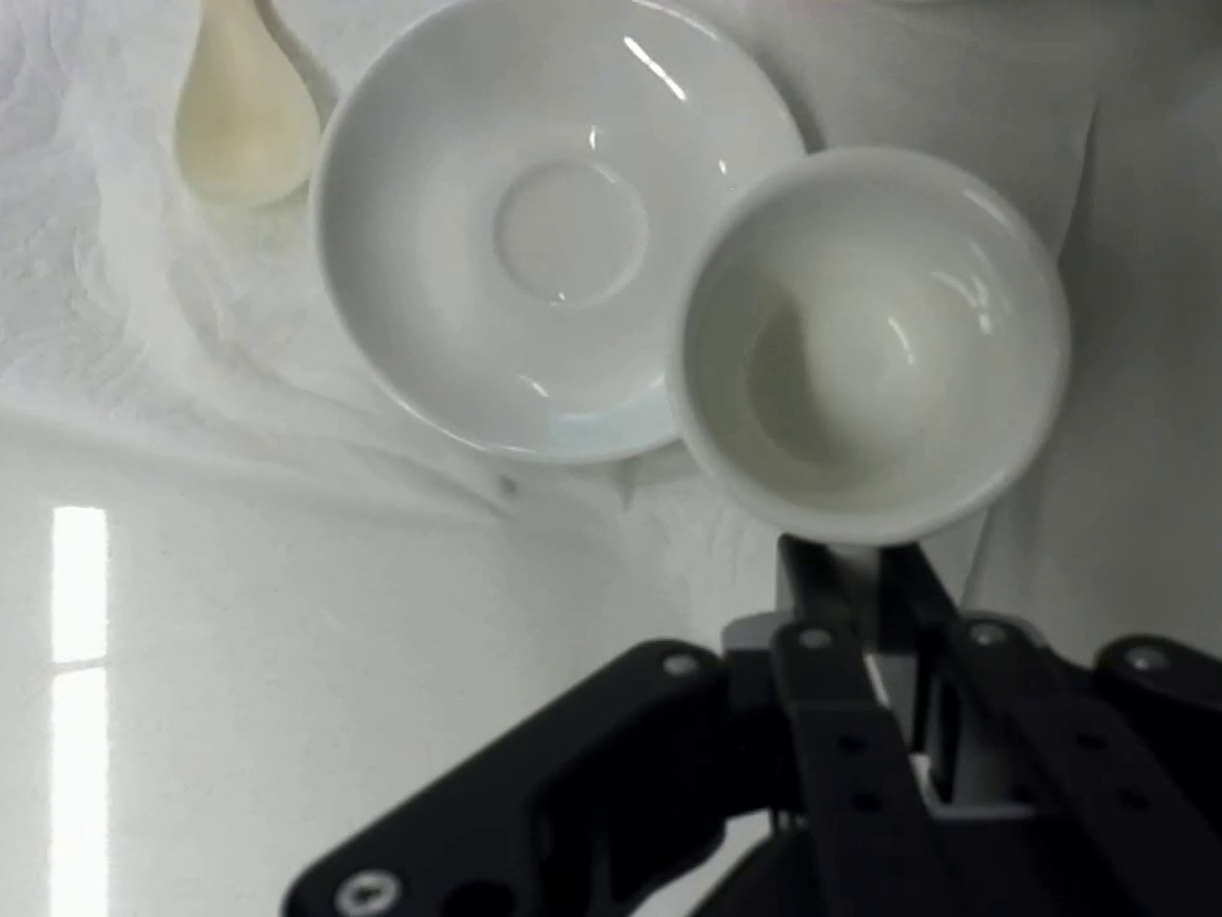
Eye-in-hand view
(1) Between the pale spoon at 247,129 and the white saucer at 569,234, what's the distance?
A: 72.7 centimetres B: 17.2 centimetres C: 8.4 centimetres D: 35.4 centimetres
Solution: C
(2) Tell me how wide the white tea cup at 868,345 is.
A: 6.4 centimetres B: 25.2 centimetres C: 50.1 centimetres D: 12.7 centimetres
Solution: A
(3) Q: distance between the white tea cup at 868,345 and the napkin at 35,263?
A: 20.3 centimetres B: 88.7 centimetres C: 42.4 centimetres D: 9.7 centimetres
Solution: A
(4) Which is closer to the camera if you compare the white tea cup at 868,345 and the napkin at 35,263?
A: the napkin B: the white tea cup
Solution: B
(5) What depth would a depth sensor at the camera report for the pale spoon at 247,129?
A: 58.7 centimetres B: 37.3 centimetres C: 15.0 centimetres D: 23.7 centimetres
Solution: D
